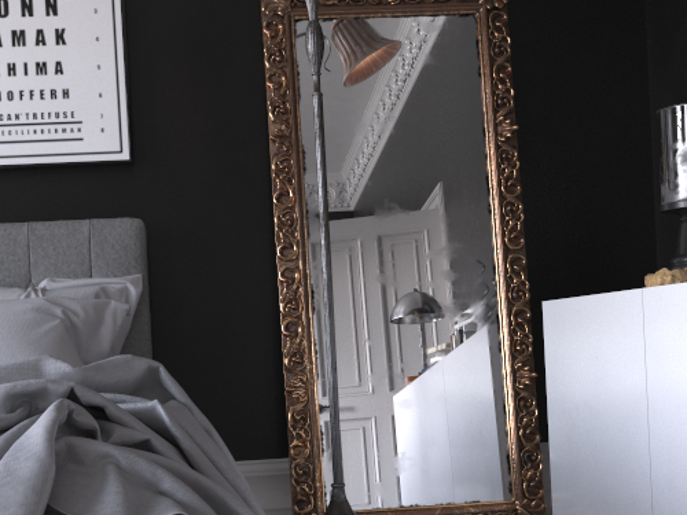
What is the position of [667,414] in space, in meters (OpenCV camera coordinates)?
(0.89, 0.43, 3.38)

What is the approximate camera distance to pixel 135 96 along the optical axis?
4.83 m

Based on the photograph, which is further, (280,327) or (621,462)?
(280,327)

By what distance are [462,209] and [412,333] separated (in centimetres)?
53

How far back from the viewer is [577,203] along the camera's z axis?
5.06 meters

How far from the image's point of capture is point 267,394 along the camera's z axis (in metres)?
4.81

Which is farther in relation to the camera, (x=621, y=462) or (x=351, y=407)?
(x=351, y=407)

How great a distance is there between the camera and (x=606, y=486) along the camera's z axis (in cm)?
385

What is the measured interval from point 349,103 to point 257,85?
0.37 metres

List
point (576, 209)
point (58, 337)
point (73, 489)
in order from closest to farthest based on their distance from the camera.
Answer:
point (73, 489) < point (58, 337) < point (576, 209)

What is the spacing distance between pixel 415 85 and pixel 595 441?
169 centimetres

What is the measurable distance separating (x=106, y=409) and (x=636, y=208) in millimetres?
3288

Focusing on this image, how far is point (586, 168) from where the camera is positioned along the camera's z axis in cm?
507

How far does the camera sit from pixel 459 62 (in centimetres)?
498

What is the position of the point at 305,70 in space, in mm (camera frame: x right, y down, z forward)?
(-152, -729, 4881)

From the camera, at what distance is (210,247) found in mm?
4826

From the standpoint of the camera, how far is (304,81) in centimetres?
487

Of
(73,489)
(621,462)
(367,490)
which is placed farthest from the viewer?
(367,490)

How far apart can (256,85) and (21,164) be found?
973 mm

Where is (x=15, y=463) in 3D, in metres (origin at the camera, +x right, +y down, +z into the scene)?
(-0.56, 0.35, 2.02)

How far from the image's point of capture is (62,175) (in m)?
4.77

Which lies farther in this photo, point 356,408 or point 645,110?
point 645,110

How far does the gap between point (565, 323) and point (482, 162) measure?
0.96m
